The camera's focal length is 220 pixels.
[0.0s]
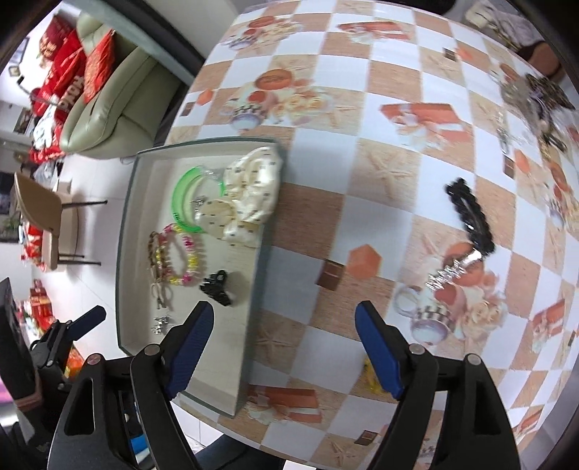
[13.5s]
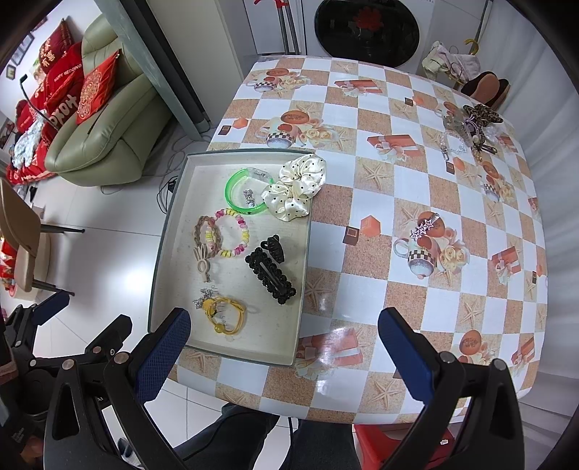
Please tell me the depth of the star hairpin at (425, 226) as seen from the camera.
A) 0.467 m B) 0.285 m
B
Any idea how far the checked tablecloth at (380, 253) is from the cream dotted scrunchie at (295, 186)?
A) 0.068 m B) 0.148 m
B
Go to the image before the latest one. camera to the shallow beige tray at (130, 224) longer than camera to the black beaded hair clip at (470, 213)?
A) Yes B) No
A
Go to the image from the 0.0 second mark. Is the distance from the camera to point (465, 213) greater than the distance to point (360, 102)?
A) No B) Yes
A
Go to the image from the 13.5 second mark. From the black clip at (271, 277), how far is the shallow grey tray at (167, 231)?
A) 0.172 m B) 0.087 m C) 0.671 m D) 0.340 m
A
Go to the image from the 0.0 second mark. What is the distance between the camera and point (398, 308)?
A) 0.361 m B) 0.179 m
B
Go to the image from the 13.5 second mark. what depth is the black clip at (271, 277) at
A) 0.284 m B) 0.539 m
A
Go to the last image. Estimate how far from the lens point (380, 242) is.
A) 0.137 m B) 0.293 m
B
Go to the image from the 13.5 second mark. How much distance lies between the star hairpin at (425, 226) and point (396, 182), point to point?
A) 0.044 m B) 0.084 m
B
